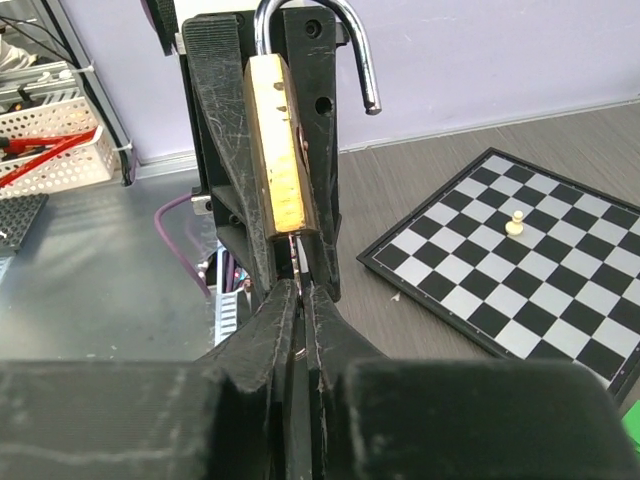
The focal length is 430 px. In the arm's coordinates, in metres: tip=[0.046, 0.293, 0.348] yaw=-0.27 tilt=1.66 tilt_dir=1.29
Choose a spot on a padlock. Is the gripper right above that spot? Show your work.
Padlock: at (280, 145)
Where the gripper would land: (299, 290)
Offset right in the picture ≈ 0.002 m
Offset up in the picture ≈ 0.011 m
Picture right, in the arm's axes = (cos(yaw), sin(yaw)) = (cos(-0.27), sin(-0.27)) = (0.964, -0.267)
Picture up, in the arm's axes = (-sin(yaw), cos(yaw)) = (0.267, 0.964)
Move = offset right * picture right + offset up * picture up = 0.002 * (0.964, -0.267) + 0.011 * (0.267, 0.964) = (0.005, 0.010) m
Goal = tip + move = (0.046, 0.293) + (0.005, 0.010) = (0.051, 0.303) m
Length of the move = sqrt(0.005^2 + 0.010^2) = 0.011 m
Lined up (within 0.02 m)? 0.011 < 0.02, so yes
